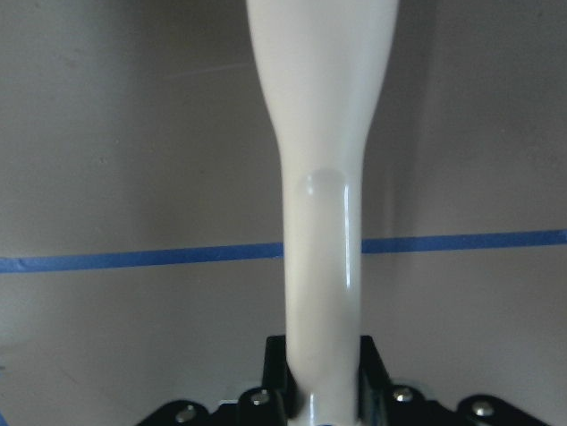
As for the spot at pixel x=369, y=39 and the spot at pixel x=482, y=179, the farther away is the spot at pixel x=482, y=179.
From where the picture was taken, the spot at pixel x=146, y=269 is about 24.3 centimetres away.
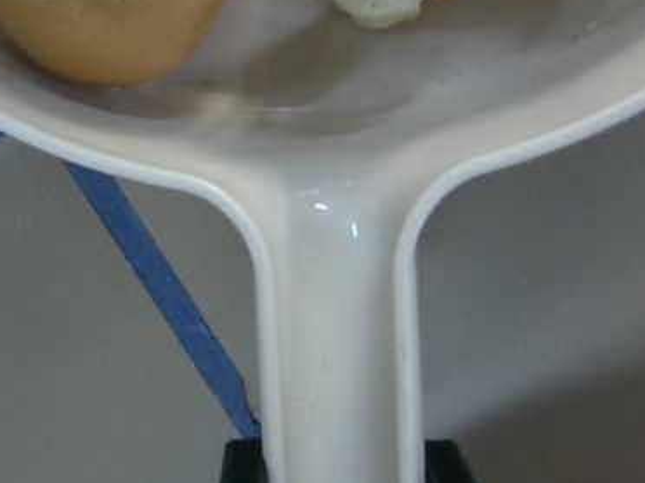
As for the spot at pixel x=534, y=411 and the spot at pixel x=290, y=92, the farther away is the spot at pixel x=534, y=411.
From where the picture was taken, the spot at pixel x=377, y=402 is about 14.9 centimetres away.
